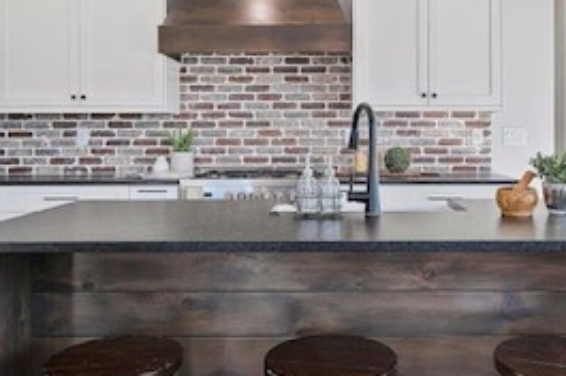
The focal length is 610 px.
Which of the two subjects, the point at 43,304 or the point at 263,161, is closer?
the point at 43,304

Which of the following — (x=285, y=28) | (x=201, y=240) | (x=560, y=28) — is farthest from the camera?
(x=560, y=28)

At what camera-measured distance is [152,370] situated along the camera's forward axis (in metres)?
1.62

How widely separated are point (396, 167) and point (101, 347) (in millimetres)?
2705

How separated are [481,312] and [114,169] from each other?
3335 mm

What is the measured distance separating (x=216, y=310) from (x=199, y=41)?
246cm

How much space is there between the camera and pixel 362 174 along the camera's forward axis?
4.16 m

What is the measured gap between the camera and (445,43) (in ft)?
12.9

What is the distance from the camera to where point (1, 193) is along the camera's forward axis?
13.4ft

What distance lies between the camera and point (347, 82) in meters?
4.36

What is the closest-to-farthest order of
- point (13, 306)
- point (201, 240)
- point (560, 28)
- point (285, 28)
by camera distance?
1. point (201, 240)
2. point (13, 306)
3. point (285, 28)
4. point (560, 28)

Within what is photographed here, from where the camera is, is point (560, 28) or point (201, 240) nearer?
point (201, 240)

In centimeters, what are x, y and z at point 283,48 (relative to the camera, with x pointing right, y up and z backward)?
(2, 91, -397)

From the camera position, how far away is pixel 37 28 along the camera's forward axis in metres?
4.26

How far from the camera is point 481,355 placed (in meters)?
1.87

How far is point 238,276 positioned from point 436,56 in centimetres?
259

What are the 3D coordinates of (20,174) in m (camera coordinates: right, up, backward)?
(-1.84, 0.11, -4.63)

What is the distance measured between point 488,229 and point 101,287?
120cm

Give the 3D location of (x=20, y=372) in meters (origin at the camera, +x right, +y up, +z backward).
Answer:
(-0.77, -0.55, -1.98)

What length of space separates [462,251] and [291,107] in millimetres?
3005

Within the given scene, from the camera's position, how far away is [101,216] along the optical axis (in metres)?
2.10

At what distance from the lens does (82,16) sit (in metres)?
4.22

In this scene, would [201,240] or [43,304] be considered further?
[43,304]
